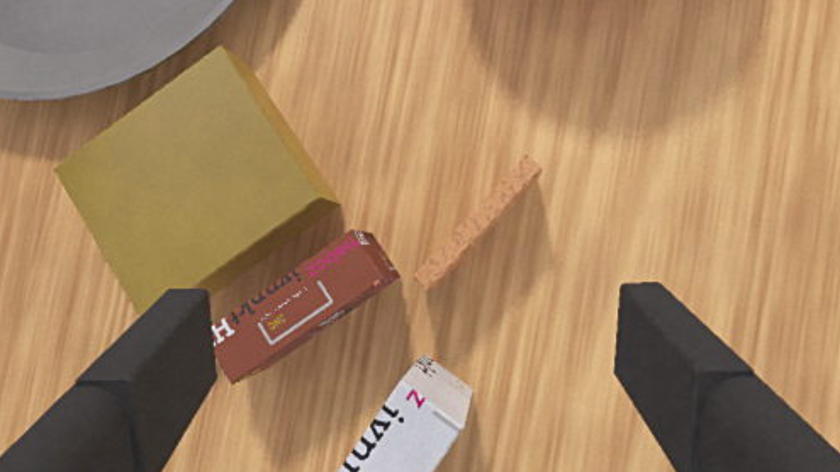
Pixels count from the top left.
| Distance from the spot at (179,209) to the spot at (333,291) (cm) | 7 |
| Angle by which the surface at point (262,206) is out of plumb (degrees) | 90 |
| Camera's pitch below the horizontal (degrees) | 82 |
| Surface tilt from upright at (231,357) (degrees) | 90 |
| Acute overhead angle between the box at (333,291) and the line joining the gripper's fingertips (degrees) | 33 |
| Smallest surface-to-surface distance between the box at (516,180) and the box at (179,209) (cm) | 4 |
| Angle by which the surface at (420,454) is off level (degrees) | 0 |
